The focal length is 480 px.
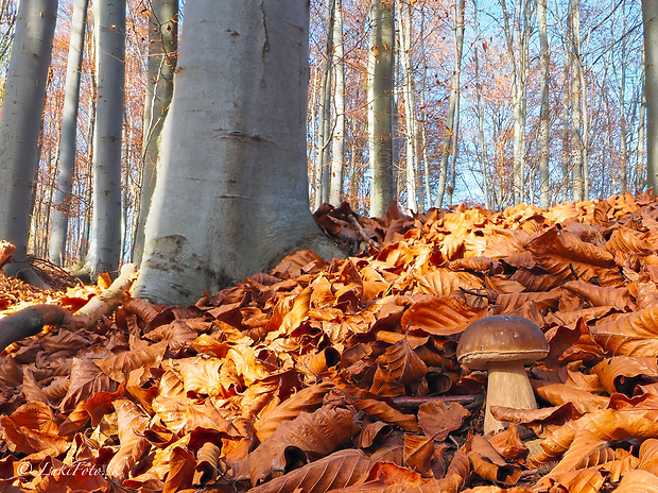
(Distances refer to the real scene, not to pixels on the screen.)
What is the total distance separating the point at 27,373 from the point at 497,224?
236cm

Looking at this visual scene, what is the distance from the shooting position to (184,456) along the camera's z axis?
1.23 m

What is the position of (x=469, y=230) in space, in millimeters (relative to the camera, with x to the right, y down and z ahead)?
(729, -85, 2469)

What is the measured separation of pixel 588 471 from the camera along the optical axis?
38.7 inches

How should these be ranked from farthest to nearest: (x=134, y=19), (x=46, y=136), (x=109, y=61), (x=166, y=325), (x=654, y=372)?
(x=46, y=136) → (x=134, y=19) → (x=109, y=61) → (x=166, y=325) → (x=654, y=372)

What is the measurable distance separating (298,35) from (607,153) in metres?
31.4

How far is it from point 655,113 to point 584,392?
5.07 metres

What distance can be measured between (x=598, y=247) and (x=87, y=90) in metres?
24.8

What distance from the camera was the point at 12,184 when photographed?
5035mm

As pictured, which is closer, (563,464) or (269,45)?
(563,464)

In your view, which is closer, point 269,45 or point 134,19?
point 269,45

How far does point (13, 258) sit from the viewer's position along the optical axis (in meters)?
5.13

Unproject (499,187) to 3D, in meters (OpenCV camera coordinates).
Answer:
(7.39, -2.56, 20.66)

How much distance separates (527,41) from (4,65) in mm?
16504

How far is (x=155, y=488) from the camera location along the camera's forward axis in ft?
4.22

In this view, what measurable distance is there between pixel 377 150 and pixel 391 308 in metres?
5.89

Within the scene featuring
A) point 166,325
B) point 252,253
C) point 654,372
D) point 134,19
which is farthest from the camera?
point 134,19

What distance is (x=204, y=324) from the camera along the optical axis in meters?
2.12

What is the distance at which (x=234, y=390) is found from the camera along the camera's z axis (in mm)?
1592

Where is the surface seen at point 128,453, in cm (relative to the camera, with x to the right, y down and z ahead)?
(-61, 62, 144)

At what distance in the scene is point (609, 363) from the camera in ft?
4.32

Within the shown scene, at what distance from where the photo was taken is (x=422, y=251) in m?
2.24

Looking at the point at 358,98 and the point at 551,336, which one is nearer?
the point at 551,336
